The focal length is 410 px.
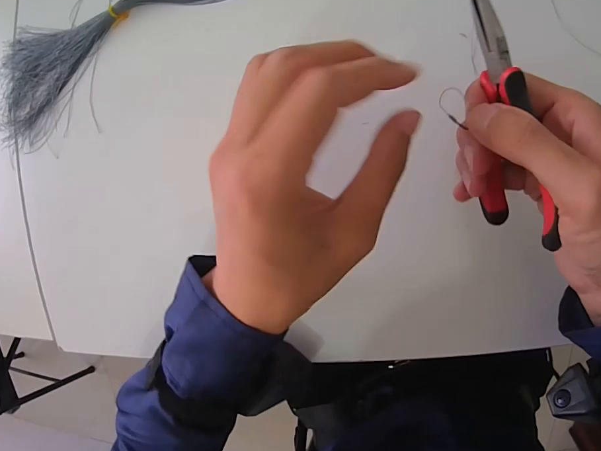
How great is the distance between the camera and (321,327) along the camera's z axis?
11.04 inches

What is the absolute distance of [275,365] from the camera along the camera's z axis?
0.256 meters

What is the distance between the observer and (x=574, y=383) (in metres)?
0.188

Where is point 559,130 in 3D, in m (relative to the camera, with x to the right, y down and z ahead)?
(0.120, -0.047, 0.158)

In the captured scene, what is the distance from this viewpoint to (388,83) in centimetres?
14.9

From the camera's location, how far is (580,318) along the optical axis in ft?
0.624

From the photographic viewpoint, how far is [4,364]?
877 mm

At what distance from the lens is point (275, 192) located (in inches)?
5.54

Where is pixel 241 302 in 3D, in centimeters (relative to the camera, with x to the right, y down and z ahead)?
(-2.8, 3.6, 18.5)

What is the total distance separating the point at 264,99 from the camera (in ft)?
0.483

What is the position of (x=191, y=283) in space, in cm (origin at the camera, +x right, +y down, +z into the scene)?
(-5.9, 3.1, 21.2)

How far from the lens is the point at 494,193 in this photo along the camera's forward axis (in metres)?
0.201
